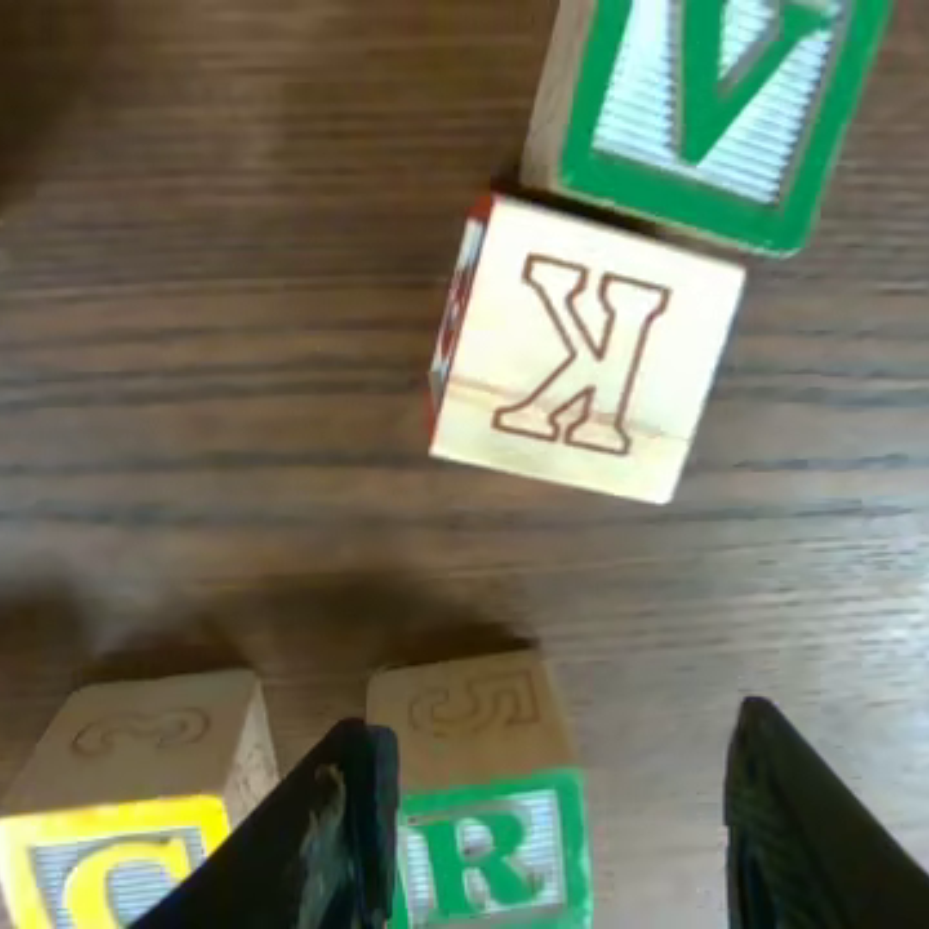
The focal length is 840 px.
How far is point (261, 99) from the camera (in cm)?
11.0
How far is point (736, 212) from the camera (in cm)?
9.2
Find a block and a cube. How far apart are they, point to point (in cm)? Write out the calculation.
Block: at (592, 310), depth ≈ 9.4 cm
Cube: at (150, 772), depth ≈ 11.3 cm
Gap in the image plane ≈ 8.3 cm
Depth gap = 11.3 - 9.4 = 1.9 cm
Straight-line distance = sqrt(gap in the image plane^2 + depth gap^2) = sqrt(8.3^2 + 1.9^2) = 8.5 cm
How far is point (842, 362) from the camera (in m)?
0.133
